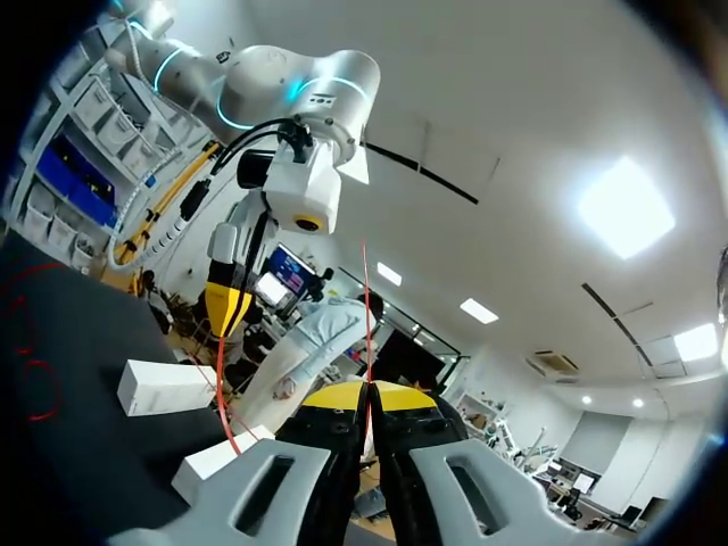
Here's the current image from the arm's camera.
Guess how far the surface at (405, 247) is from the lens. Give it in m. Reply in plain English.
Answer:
The surface at (405, 247) sits 3.57 m from the camera.
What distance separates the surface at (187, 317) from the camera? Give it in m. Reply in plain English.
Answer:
The surface at (187, 317) appears at a camera distance of 2.09 m.
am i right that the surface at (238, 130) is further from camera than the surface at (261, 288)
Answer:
no
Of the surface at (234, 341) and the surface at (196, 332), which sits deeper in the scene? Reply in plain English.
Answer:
From the camera's viewpoint, the farther of the surface at (234, 341) and the surface at (196, 332) is the surface at (234, 341).
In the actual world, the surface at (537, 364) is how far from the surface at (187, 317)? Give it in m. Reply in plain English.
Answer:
A string stretched from the surface at (537, 364) to the surface at (187, 317) would measure 5.45 m.
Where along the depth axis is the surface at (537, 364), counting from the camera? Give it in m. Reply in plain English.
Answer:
Looking through the camera, the surface at (537, 364) is about 3.44 m away.
